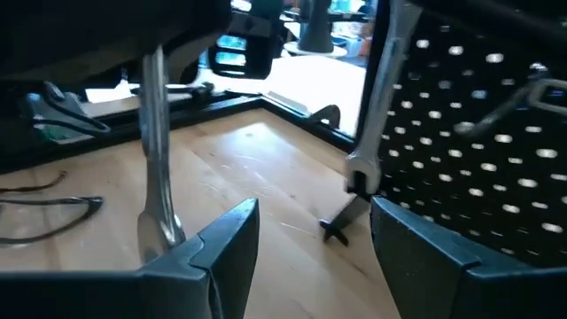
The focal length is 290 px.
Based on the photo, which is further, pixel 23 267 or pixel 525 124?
pixel 23 267

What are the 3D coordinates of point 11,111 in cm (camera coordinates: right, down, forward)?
(-31.5, -5.6, 32.4)

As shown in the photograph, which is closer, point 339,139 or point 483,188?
point 483,188

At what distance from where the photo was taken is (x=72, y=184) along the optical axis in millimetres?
333

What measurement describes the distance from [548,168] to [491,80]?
0.07 metres

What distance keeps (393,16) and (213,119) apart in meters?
0.40

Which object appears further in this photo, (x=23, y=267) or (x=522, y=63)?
(x=23, y=267)

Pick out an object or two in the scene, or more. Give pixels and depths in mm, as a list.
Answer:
- peg board (478,151): 222 mm

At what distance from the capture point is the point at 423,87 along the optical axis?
0.23 metres

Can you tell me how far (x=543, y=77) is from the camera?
0.572 ft

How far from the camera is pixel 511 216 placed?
22.2 cm

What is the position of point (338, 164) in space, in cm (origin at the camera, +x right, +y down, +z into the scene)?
(7.2, 0.5, 41.8)

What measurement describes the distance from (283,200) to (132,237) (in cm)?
16.1

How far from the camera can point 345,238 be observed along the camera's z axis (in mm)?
289

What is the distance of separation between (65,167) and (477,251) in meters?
0.44

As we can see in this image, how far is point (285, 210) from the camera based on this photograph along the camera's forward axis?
0.33 metres

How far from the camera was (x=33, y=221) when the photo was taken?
280 millimetres

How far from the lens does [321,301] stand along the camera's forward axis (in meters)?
0.24
